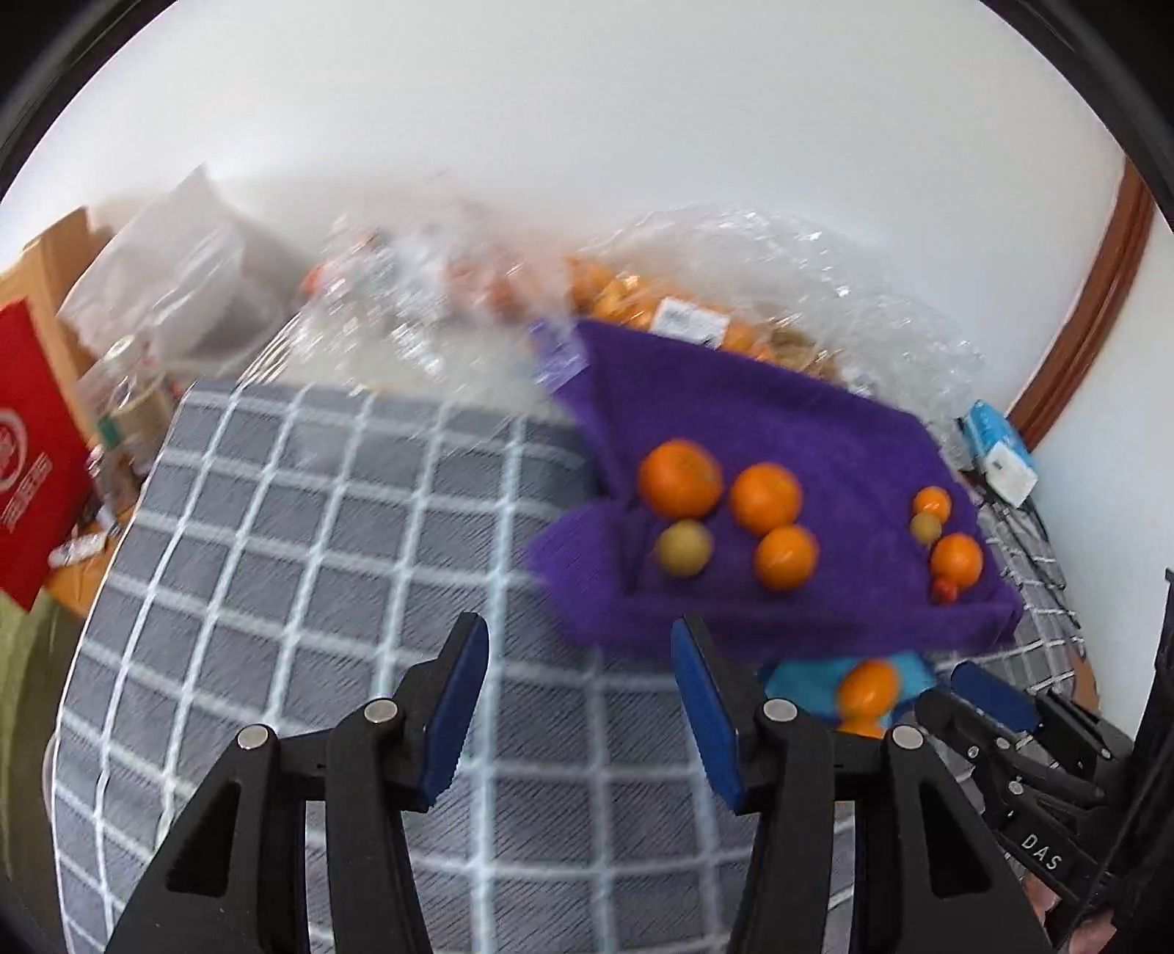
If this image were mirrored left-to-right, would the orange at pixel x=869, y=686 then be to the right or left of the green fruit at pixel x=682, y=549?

Left

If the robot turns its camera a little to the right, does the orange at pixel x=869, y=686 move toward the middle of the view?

Yes

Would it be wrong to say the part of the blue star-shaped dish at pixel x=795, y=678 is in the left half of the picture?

Yes

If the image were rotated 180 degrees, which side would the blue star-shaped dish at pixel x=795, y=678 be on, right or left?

Left

